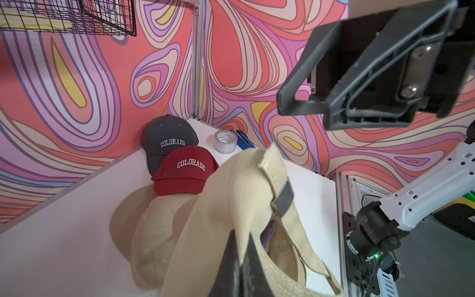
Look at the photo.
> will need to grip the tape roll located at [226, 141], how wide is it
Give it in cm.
Probably around 9.8cm.
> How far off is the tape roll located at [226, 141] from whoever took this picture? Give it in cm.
I'd estimate 70.1cm.
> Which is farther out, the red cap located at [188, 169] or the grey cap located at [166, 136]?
The grey cap sits farther back.
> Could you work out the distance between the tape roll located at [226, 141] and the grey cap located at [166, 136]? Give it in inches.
About 9.3in.
